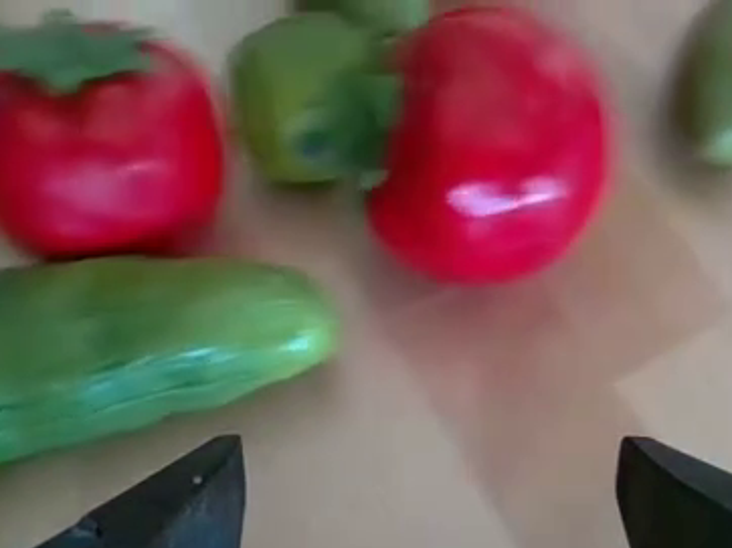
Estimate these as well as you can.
1. Assuming grippers parked at each side edge of the image and the closer one picks things up, will the right gripper pick up the red tomato at (482, 203)?
Yes
2. If you read the photo like a line of English text, does the red tomato at (482, 203) come after or before the middle?
After
